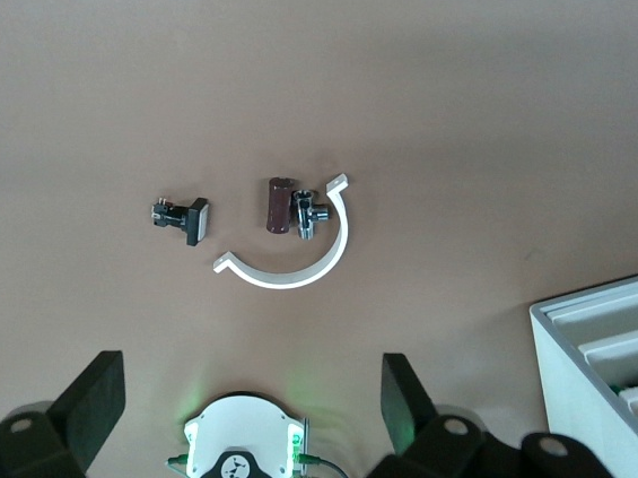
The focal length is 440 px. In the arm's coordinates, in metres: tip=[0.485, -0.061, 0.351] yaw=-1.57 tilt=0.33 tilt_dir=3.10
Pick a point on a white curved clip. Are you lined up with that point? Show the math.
White curved clip: at (274, 280)
Spot straight below the gripper: (274, 136)
Gap right in the picture ~ -0.004 m
Gap up in the picture ~ -0.186 m
Picture right, in the arm's axes = (cos(yaw), sin(yaw)) = (cos(-1.57), sin(-1.57)) = (0.001, -1.000)
Picture up, in the arm's axes = (-sin(yaw), cos(yaw)) = (1.000, 0.001)
Move = gap right * picture right + gap up * picture up = -0.004 * (0.001, -1.000) + (-0.186) * (1.000, 0.001) = (-0.186, 0.004) m
Target = tip + move = (0.485, -0.061) + (-0.186, 0.004) = (0.299, -0.057) m
Length of the move = sqrt((-0.186)**2 + 0.004**2) = 0.186 m
Lined up (within 0.02 m)? 0.186 >= 0.02, so no
